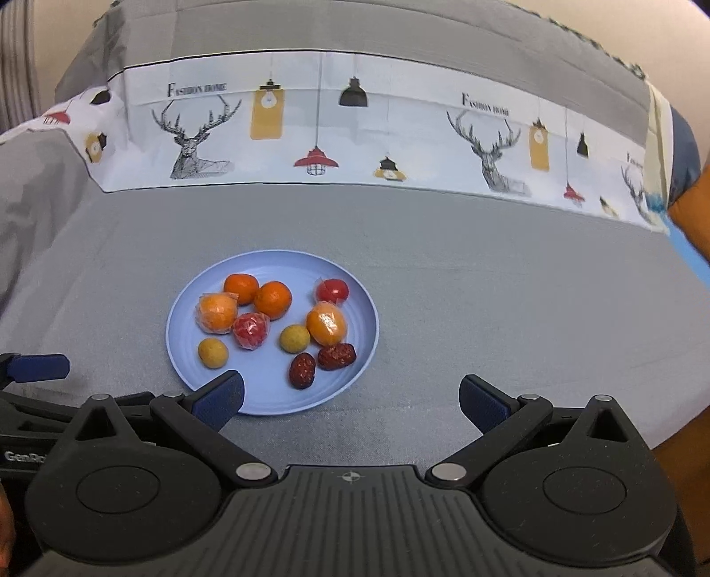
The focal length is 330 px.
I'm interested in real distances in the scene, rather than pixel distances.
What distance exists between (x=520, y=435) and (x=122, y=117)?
0.788 m

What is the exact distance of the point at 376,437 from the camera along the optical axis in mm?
247

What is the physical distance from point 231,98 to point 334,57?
8.61 inches

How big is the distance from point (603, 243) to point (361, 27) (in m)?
0.664

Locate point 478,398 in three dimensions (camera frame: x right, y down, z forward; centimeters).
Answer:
(4.6, 3.7, 11.2)

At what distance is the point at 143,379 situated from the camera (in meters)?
0.252

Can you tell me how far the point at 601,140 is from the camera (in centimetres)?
65.2

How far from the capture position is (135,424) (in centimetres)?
7.3

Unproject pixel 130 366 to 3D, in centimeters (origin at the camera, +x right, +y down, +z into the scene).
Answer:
(-21.0, 6.5, 25.7)

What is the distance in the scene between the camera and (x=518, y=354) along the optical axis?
1.052 ft

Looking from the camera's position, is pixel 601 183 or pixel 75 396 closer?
pixel 75 396

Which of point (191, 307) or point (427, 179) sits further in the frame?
point (427, 179)

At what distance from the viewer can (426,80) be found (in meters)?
0.566

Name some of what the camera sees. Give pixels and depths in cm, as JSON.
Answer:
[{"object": "blue plate", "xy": [182, 351], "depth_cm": 27.1}]

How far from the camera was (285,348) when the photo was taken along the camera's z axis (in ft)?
0.947

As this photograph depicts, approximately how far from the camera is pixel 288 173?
21.55 inches

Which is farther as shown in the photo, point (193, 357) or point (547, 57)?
point (547, 57)

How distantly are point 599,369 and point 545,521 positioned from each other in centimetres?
38.2
